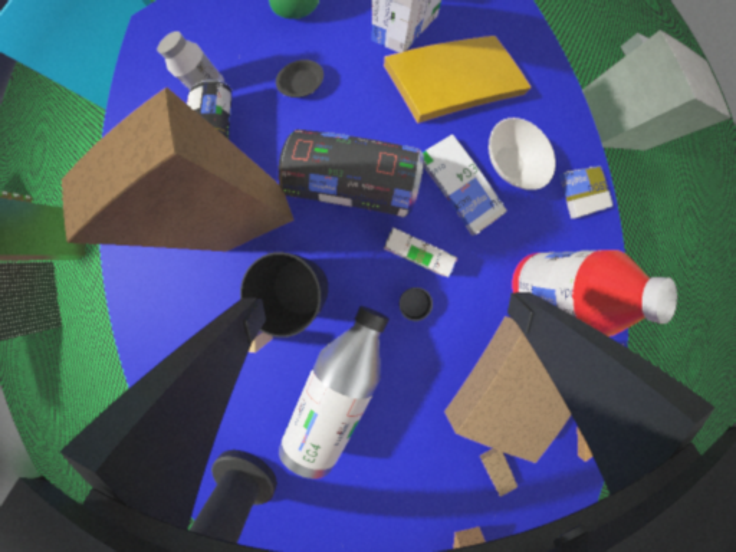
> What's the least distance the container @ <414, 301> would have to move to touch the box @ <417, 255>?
2.1 centimeters
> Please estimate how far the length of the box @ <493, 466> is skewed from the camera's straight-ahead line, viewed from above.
26°
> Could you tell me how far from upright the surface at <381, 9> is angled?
0°
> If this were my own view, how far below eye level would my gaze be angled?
87°
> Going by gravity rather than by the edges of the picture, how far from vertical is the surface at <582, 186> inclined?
90°
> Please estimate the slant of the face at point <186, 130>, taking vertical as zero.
0°
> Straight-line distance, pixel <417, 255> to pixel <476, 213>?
8.1 centimeters
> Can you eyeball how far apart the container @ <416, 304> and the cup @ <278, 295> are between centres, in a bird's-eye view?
11.8 centimeters
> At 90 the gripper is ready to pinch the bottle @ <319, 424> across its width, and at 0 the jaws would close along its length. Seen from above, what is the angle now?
65°
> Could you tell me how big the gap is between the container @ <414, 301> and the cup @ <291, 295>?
7.0 centimeters
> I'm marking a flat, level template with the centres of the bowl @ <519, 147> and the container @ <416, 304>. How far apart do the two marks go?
19.5 centimeters
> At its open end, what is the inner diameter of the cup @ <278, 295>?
6.4 centimeters
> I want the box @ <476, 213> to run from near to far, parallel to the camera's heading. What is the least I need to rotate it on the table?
32°
